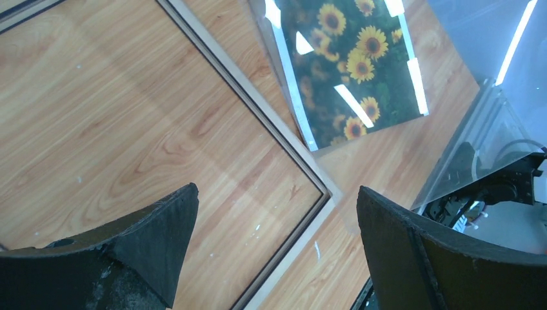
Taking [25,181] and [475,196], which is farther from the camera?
[475,196]

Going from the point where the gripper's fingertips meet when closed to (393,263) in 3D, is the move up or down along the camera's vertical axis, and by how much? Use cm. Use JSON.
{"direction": "down", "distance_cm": 2.1}

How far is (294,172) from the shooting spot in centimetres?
41.8

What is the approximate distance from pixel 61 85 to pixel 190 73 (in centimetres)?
14.0

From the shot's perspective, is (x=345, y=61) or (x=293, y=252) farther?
(x=345, y=61)

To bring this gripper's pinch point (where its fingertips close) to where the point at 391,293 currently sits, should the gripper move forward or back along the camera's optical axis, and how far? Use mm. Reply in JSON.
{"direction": "back", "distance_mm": 46}

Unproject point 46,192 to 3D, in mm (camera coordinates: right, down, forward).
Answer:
(-244, 36, 289)

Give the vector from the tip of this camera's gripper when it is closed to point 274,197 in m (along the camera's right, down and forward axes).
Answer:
(-0.005, 0.040, 0.252)

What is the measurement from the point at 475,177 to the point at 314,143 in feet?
1.08

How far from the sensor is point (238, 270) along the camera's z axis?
1.219 ft

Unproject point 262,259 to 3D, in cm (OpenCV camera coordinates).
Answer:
(-2.3, 14.2, 38.7)

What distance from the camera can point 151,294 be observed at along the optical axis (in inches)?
3.71

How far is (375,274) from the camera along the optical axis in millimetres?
120

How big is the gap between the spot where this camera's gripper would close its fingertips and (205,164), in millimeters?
233

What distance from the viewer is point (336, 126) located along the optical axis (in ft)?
1.48

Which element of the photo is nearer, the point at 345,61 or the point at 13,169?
the point at 13,169

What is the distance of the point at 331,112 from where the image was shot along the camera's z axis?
0.45m

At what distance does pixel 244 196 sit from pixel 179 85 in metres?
0.17

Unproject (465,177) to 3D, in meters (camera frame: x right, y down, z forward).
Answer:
(0.358, 0.037, 0.531)

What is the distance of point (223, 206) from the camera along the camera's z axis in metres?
0.37

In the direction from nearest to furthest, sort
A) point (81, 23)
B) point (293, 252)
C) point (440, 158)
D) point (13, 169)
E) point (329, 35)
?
point (13, 169), point (81, 23), point (293, 252), point (329, 35), point (440, 158)

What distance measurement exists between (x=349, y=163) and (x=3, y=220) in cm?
43.6

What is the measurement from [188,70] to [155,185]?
0.15 meters

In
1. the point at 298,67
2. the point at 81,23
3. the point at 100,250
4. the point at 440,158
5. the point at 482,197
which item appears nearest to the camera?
the point at 100,250

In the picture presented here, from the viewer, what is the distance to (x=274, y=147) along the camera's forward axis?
0.41 m

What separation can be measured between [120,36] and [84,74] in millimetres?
62

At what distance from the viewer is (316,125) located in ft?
1.42
